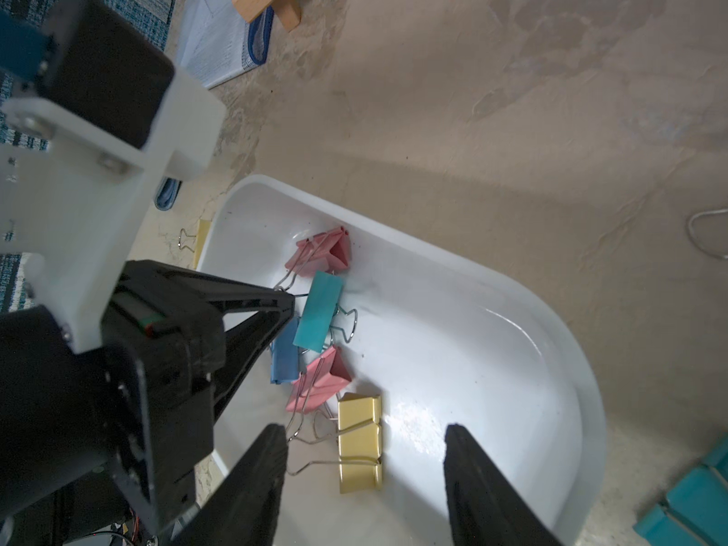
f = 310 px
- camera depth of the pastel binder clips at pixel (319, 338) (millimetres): 216
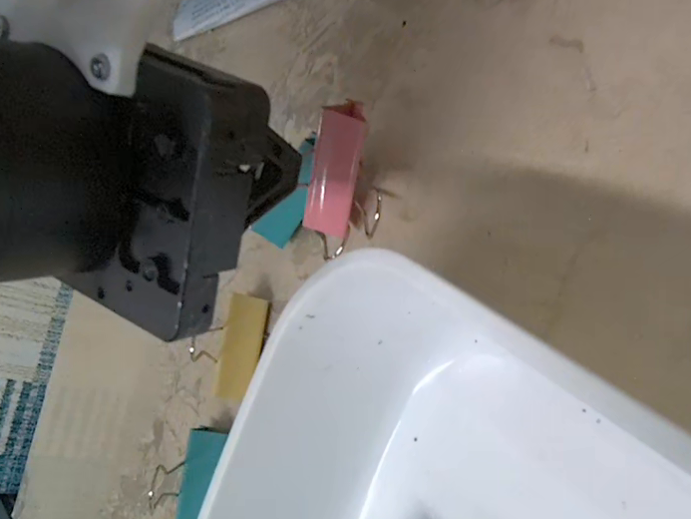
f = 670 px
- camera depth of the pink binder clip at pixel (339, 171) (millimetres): 305
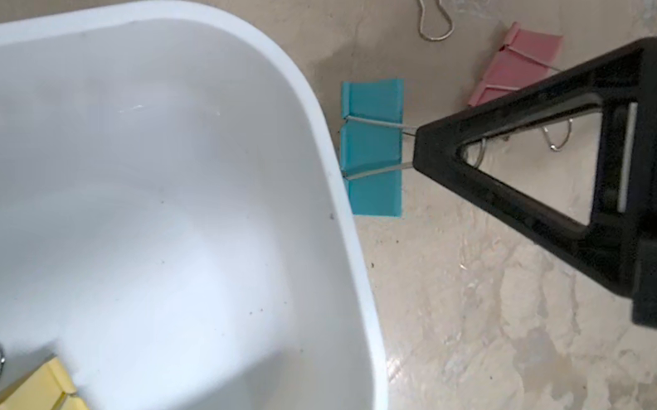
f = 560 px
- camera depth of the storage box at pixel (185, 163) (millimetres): 218
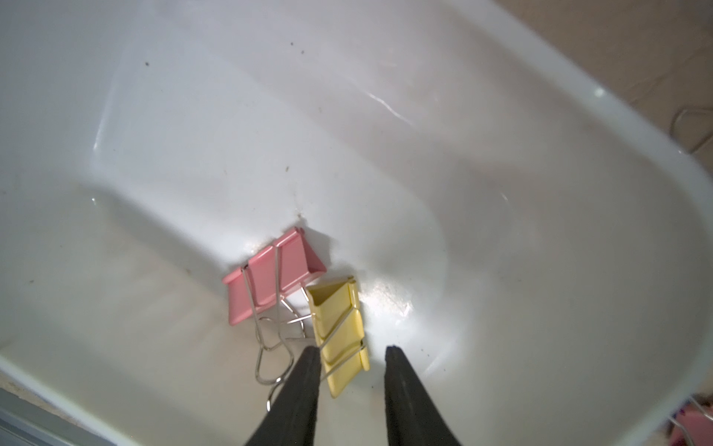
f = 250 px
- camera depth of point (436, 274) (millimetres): 135
